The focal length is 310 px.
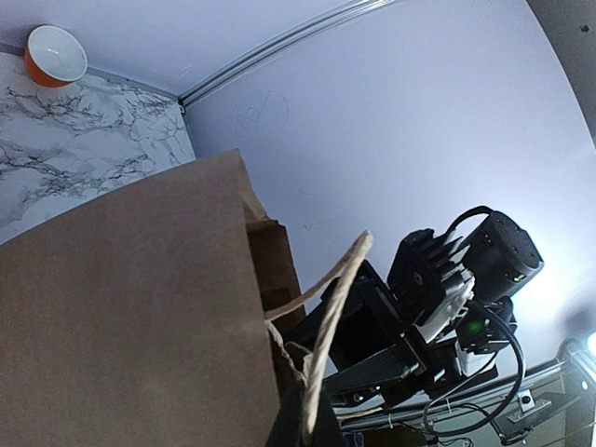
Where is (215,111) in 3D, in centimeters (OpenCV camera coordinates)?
(-23.5, -31.6, 77.7)

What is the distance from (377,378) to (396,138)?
1.970 feet

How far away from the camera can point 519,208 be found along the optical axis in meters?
0.602

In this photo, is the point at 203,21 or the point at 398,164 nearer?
the point at 203,21

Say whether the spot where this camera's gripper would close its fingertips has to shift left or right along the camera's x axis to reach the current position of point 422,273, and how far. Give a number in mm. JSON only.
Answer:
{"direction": "right", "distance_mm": 55}

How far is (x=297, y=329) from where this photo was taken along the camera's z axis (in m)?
0.180

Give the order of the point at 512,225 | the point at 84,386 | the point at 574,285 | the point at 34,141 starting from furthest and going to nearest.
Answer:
1. the point at 574,285
2. the point at 34,141
3. the point at 512,225
4. the point at 84,386

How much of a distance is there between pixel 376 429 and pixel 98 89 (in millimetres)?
1046

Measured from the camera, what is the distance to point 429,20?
0.603 metres

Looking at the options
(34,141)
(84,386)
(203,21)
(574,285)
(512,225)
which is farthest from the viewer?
(574,285)

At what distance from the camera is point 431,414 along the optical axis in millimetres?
705

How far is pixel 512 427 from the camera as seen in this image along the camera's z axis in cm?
52.0

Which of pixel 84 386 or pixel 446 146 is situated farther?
pixel 446 146

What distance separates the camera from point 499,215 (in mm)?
221

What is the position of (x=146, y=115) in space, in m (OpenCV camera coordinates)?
(-0.340, -0.248, 0.593)

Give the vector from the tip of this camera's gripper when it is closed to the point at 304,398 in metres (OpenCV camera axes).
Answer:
(-0.001, -0.007, -0.014)

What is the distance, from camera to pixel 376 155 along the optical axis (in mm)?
681

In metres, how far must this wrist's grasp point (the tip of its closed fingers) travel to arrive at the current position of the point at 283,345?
0.083

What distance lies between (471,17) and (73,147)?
0.882m

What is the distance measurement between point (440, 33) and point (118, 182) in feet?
2.491

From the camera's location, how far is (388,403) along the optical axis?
0.199 meters

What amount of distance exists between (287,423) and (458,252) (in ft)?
0.345

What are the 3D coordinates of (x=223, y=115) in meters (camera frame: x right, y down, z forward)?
(-0.212, -0.299, 0.772)

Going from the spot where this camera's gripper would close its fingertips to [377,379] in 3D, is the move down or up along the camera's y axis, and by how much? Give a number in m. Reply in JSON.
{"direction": "down", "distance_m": 0.033}

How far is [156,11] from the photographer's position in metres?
0.432

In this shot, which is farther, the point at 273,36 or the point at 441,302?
the point at 273,36

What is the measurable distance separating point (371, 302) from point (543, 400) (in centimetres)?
81.3
